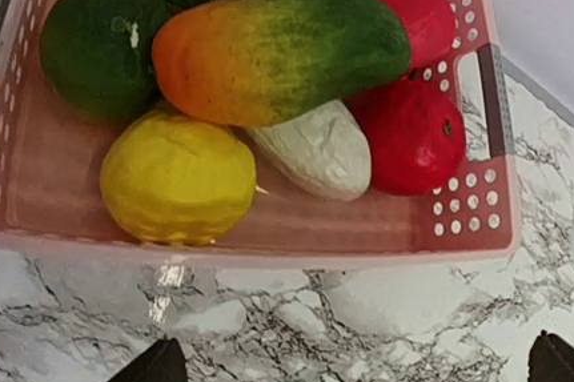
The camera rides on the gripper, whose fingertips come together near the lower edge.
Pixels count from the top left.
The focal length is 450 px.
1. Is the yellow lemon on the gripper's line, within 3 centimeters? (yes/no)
No
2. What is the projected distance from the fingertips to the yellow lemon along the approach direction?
8.8 centimeters
